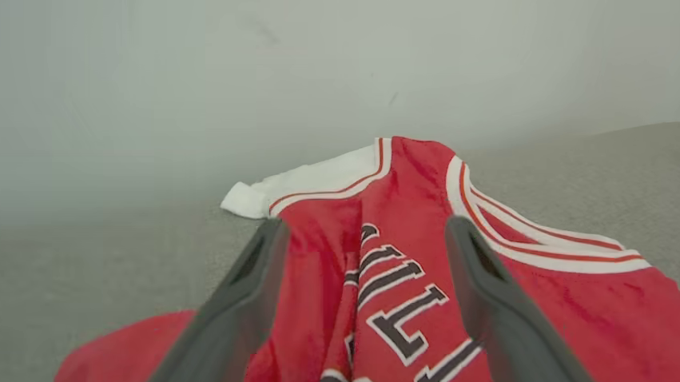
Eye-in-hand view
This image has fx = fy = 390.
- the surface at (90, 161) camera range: 43.4cm
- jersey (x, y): (566, 317)
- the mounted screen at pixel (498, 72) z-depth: mounted screen not visible
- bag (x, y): not found
